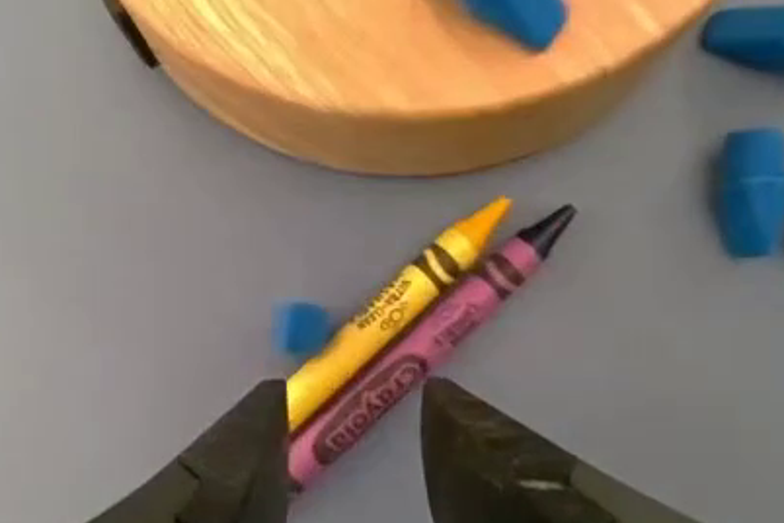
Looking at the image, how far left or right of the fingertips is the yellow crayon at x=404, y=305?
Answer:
1.1 cm to the right
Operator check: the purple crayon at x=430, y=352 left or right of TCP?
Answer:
Right
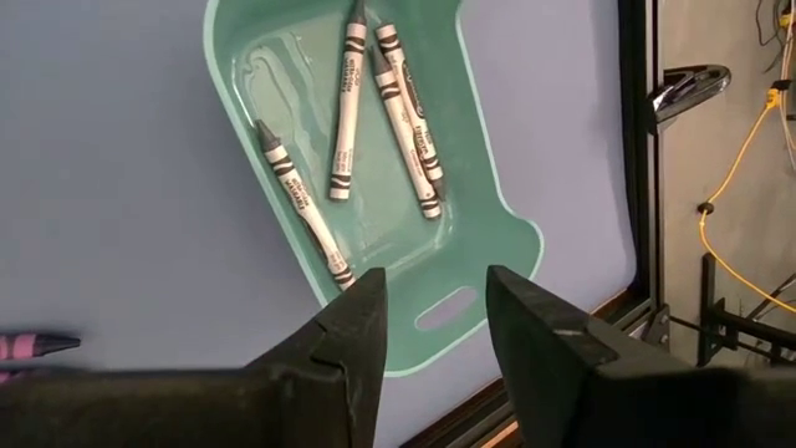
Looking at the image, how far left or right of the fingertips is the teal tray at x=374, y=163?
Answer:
2.2 cm to the left
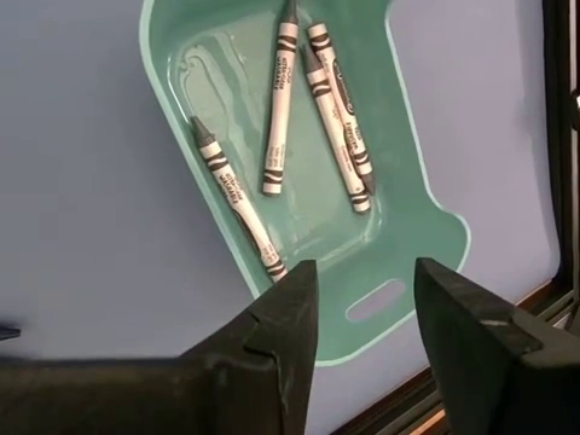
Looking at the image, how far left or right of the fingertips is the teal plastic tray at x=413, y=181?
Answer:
3.3 cm to the right
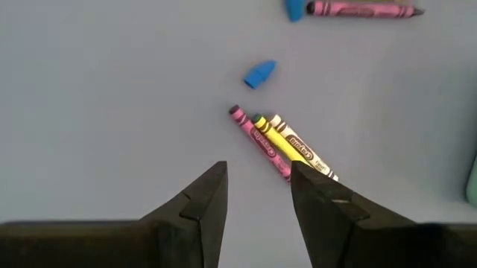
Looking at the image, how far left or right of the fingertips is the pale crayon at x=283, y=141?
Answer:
2.4 cm to the right
